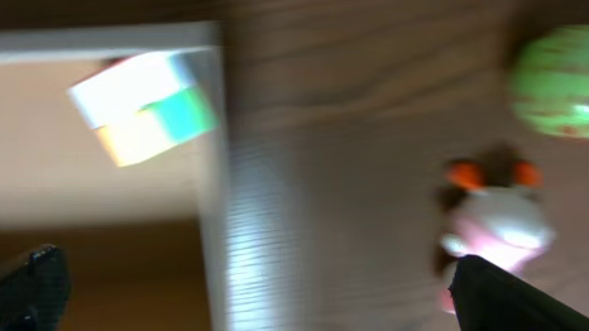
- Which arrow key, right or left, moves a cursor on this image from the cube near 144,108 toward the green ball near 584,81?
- Right
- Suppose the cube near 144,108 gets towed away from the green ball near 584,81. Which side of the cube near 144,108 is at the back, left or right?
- Right
